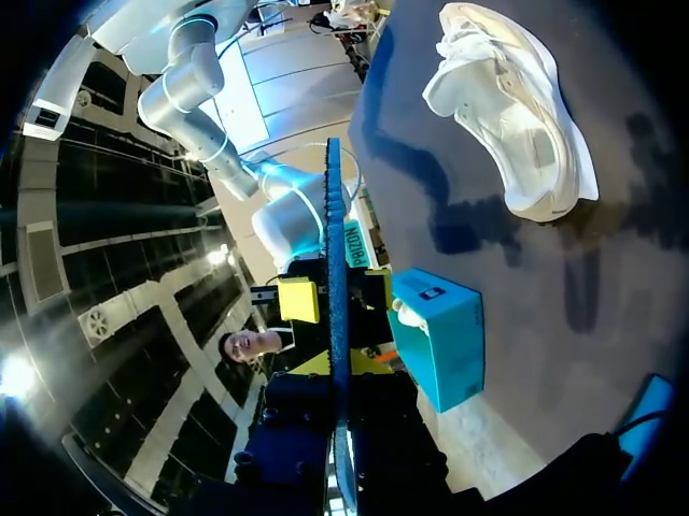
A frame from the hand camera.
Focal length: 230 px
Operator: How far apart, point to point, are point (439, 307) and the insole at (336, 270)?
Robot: 40.5 cm
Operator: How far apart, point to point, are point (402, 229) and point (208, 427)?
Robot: 550.5 cm
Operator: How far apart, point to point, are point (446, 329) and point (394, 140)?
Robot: 50.3 cm
